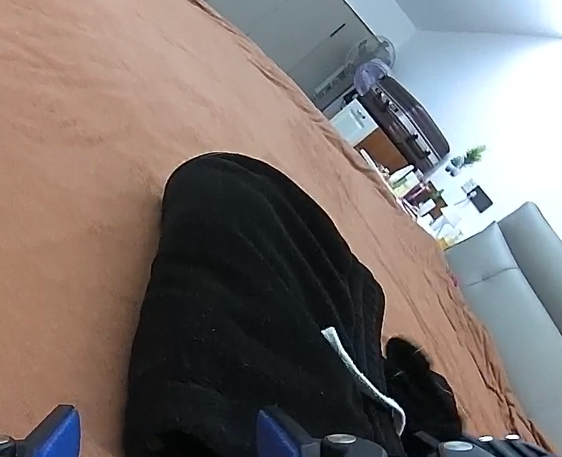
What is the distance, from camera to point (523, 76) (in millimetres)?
2680

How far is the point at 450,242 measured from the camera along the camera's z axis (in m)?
2.337

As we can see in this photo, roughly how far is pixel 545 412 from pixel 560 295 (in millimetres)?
482

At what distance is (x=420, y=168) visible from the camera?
8.880 ft

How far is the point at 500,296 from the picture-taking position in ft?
6.049

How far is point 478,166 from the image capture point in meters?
2.602

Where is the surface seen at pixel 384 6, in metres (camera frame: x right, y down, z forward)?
(0.788, -1.575, 3.526)

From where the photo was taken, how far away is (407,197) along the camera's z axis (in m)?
2.465

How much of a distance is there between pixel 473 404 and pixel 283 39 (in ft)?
10.143

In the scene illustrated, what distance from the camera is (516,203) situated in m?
2.318

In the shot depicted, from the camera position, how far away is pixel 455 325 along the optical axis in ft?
4.057

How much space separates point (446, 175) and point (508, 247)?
77.1 centimetres

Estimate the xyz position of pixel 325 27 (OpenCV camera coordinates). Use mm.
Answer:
(353, -1390, 3514)

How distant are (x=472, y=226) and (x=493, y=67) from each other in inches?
44.51

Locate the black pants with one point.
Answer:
(241, 313)
